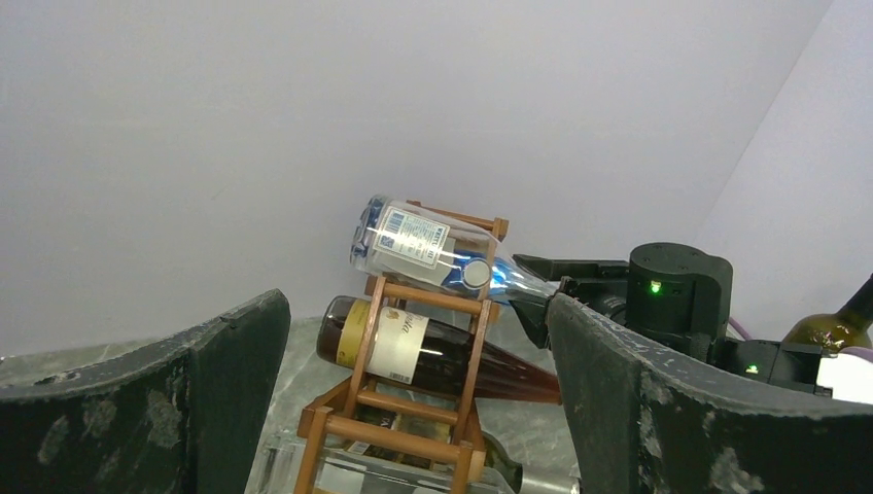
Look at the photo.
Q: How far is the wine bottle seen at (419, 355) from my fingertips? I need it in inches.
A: 12.0
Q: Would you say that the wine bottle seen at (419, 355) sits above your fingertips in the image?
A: no
